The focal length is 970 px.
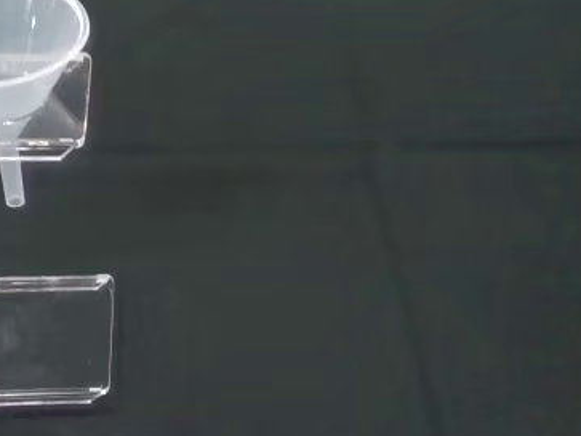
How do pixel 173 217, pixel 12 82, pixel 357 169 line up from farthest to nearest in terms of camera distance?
1. pixel 357 169
2. pixel 173 217
3. pixel 12 82

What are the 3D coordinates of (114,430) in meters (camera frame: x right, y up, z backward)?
(-0.101, -0.122, -0.552)

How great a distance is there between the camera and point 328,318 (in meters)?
0.63

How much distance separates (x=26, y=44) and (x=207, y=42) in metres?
0.39

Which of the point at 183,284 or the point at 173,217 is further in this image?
the point at 173,217

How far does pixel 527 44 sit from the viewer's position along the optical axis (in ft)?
2.88

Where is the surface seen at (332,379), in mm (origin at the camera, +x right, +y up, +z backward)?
(25, -97, -590)

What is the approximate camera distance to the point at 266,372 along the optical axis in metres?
0.59

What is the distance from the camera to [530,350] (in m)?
0.62

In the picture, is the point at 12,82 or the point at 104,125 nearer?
the point at 12,82

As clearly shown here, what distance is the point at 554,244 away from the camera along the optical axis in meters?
0.69

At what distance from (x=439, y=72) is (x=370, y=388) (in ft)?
1.13

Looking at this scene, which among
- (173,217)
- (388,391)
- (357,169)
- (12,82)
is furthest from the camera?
(357,169)

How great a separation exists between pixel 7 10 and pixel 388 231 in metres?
0.32

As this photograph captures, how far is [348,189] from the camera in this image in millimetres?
719

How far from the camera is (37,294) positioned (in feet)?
2.04

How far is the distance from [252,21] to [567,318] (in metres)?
0.40

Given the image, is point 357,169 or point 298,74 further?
point 298,74

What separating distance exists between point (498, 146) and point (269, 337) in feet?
0.88

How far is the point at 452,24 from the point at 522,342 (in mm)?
367

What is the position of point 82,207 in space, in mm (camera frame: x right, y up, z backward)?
(-148, 8, -687)

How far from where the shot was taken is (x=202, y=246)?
667 mm

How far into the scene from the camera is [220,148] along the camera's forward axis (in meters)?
0.74
